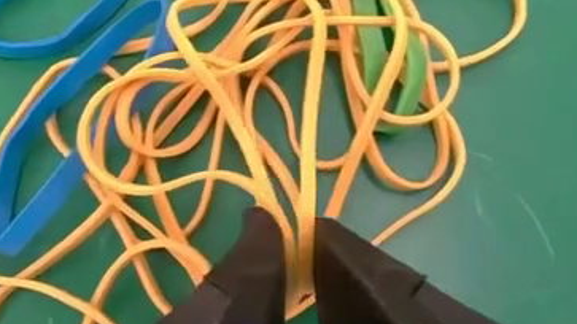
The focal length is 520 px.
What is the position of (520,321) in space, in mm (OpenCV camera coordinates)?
(52, 36, 122)

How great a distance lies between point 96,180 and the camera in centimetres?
13.1

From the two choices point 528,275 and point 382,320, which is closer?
point 382,320

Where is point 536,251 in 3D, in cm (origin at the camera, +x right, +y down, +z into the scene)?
(5.8, 2.1, 12.7)

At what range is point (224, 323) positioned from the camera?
0.062m

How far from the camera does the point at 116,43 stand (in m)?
0.145

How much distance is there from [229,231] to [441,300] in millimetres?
67

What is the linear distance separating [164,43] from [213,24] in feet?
0.057

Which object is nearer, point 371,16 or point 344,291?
point 344,291

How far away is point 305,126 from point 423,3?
5.8 centimetres

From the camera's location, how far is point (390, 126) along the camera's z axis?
0.134 metres

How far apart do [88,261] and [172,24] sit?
0.064 meters

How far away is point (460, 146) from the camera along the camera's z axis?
0.443 feet

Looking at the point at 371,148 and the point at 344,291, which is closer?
the point at 344,291

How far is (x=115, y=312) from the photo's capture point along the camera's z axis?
0.124 m

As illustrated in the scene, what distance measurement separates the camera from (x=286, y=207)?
12.7cm

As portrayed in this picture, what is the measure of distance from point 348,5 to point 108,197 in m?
0.082

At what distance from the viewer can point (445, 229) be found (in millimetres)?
129

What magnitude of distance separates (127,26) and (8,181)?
2.15 inches

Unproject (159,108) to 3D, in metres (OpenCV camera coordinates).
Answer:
(-0.035, -0.014, 0.136)

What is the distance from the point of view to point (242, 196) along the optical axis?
132 mm
